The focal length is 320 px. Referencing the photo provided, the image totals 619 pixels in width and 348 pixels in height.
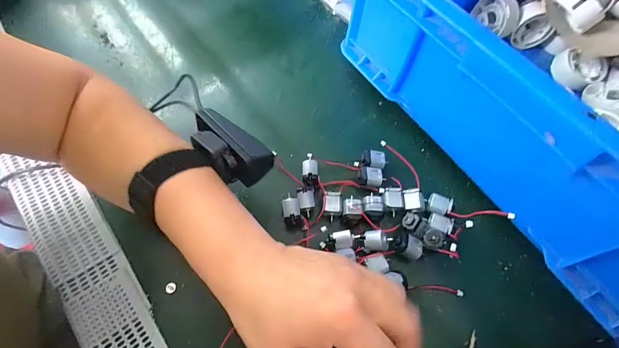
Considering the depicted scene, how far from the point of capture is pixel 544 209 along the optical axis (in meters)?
0.271

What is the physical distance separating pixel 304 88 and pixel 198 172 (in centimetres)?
20.5

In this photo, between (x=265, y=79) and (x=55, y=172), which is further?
(x=265, y=79)

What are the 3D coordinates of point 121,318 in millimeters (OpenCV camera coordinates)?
(-150, 115, 258)

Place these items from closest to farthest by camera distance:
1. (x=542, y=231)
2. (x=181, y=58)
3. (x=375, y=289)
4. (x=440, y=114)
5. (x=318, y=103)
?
1. (x=375, y=289)
2. (x=542, y=231)
3. (x=440, y=114)
4. (x=318, y=103)
5. (x=181, y=58)

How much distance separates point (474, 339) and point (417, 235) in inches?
3.75

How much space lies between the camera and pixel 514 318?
0.281 metres

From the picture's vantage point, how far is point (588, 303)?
0.839ft

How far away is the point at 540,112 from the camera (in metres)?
0.218

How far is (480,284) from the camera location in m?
0.294

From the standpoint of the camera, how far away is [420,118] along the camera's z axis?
13.63 inches

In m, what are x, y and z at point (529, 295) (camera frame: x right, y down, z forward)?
(0.197, 0.109, 0.290)

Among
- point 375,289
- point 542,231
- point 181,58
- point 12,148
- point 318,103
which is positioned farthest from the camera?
point 181,58

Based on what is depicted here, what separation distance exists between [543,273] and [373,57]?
0.272 metres

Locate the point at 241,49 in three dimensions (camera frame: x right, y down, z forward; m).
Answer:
(-0.086, -0.160, 0.414)

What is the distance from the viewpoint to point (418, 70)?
0.314m

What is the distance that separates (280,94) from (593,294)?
0.345 m

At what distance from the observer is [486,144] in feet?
0.985

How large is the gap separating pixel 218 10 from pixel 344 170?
11.87 inches

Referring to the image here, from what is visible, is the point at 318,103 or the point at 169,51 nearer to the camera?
the point at 318,103

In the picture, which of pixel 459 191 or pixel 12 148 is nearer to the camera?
pixel 12 148

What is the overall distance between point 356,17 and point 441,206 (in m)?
0.222

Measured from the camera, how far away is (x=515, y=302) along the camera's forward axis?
288 millimetres
